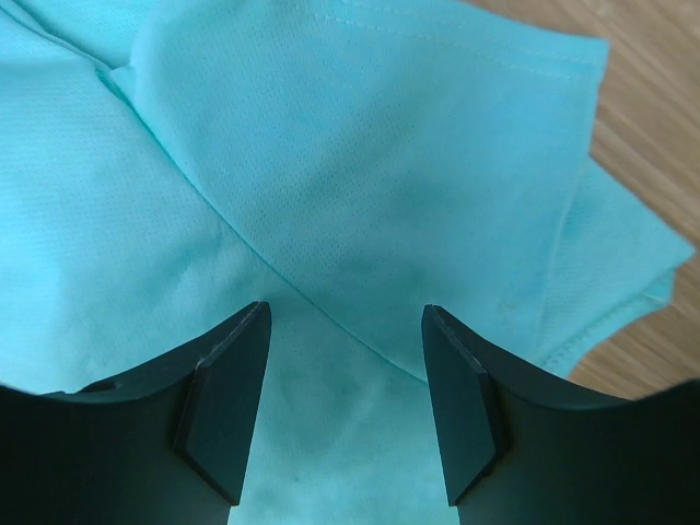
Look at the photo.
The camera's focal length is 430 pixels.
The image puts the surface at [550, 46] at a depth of 0.158 m.
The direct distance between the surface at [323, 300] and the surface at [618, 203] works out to 0.127 m.
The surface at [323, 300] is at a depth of 0.171 m.
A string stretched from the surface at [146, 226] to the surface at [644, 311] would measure 0.210 m.
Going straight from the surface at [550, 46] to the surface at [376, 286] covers 0.111 m.
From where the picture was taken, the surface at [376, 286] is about 0.172 m away.
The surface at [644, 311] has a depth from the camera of 0.186 m.
